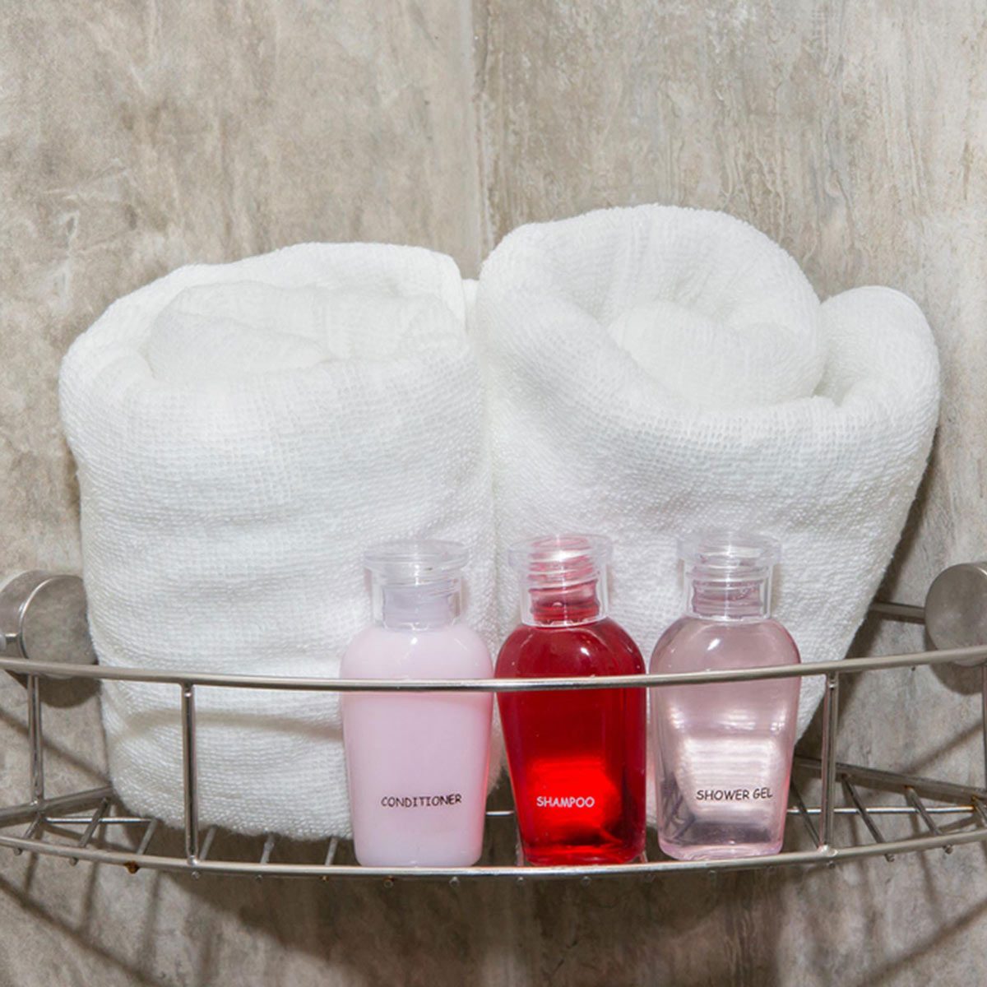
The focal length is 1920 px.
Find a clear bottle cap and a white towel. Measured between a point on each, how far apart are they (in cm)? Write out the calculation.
Clear bottle cap: pixel (415, 582), depth ≈ 46.5 cm
White towel: pixel (263, 505), depth ≈ 46.8 cm
Difference across the image ≈ 4.2 cm
Depth difference = 46.8 − 46.5 = 0.3 cm
Distance = √(difference across the image² + depth difference²) = √(4.2² + 0.3²) = 4.2 cm
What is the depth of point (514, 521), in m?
0.504
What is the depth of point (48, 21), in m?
0.506
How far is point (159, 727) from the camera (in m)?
0.492
